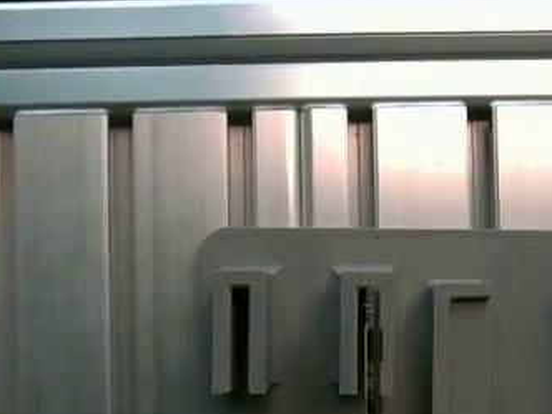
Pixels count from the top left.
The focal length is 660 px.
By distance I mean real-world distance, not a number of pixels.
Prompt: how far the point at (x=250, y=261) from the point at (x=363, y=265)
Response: 36mm

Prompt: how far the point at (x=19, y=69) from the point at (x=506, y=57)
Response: 161mm

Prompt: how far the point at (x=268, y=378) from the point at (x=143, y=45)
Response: 117mm

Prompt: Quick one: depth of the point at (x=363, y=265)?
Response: 206mm

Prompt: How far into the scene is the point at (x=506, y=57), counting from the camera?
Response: 221mm

